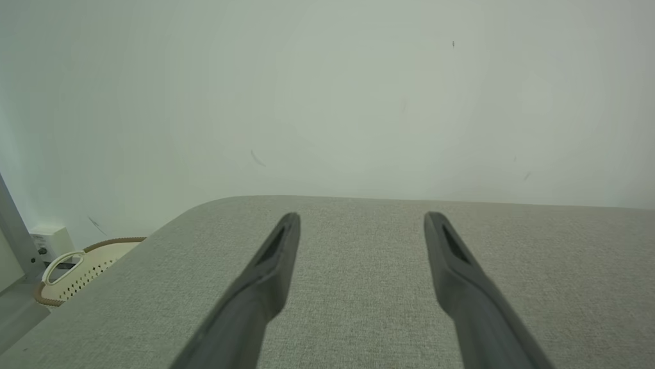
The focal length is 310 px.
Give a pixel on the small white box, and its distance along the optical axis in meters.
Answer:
(47, 240), 0.755 meters

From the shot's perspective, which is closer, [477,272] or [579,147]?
[477,272]

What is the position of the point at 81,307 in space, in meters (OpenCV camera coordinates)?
(-0.238, 0.118, 0.301)

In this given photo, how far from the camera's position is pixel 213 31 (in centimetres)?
61.5

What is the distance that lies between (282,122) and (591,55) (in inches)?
22.74

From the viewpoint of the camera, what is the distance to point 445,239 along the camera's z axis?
3.39 inches

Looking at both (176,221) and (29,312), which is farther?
(29,312)

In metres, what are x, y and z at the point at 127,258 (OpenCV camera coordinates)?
(-0.239, 0.089, 0.380)

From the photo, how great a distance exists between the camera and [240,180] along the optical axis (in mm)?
698

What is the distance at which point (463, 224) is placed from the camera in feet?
1.23

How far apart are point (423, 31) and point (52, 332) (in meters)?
0.64

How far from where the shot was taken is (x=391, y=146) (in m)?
0.62

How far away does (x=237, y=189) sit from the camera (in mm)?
706

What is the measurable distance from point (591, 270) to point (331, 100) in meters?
0.49

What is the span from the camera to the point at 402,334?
0.23m

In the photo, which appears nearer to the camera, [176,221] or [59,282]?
[176,221]

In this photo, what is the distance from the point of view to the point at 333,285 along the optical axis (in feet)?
0.93
